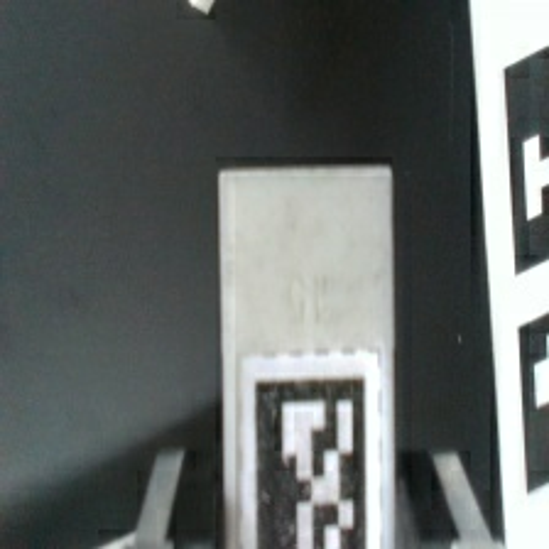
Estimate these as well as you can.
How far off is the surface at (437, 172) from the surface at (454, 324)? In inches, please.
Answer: 1.5 in
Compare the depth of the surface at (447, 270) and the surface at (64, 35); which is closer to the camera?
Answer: the surface at (64, 35)
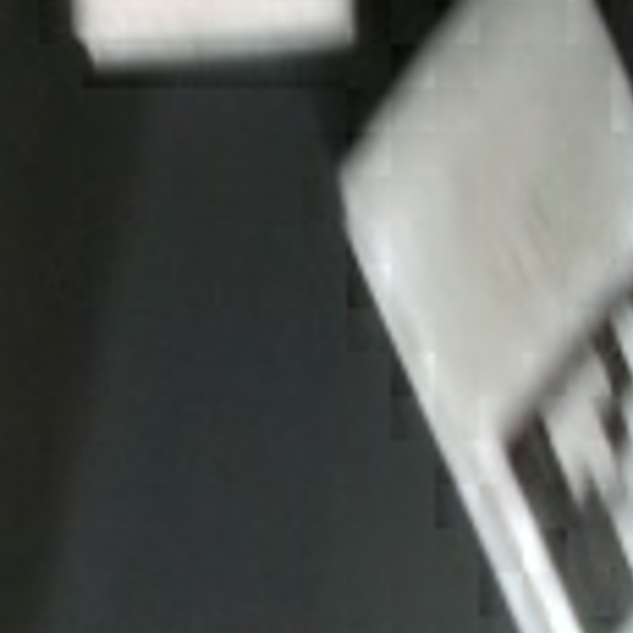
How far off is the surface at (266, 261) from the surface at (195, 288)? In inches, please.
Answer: 0.4 in
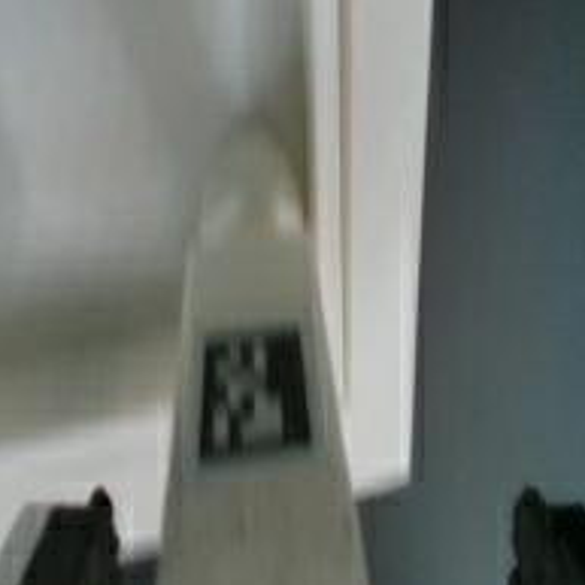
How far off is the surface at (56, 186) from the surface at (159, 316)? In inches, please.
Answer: 1.6 in
